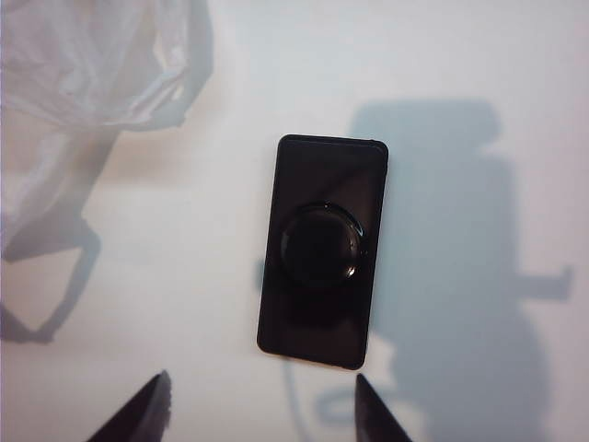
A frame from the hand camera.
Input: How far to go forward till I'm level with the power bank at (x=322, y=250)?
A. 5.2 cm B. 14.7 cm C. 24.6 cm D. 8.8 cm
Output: B.
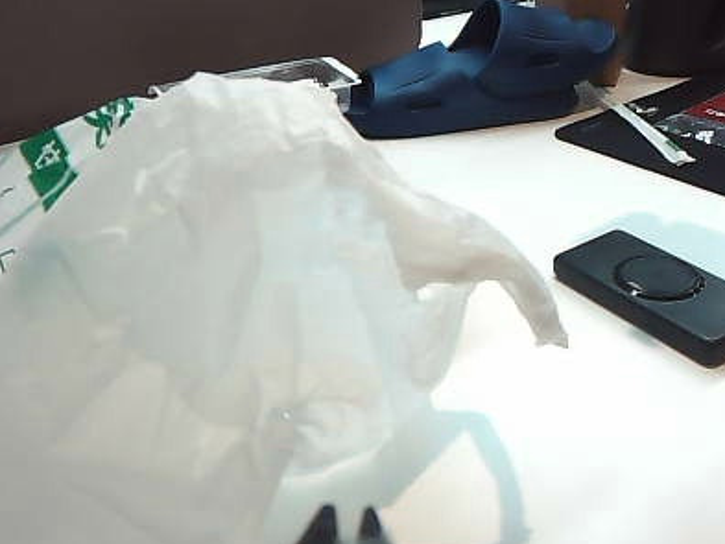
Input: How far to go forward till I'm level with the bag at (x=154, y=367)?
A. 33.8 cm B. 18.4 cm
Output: B.
